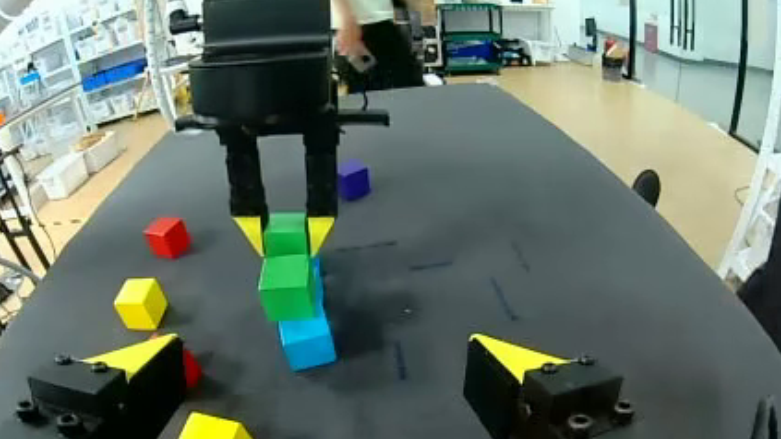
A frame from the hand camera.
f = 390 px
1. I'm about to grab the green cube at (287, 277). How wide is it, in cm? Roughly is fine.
3 centimetres
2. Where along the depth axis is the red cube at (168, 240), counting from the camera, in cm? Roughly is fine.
35 centimetres
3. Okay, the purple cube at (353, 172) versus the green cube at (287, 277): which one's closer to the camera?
the green cube
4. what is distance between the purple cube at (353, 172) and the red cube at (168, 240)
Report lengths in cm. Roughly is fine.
20 centimetres
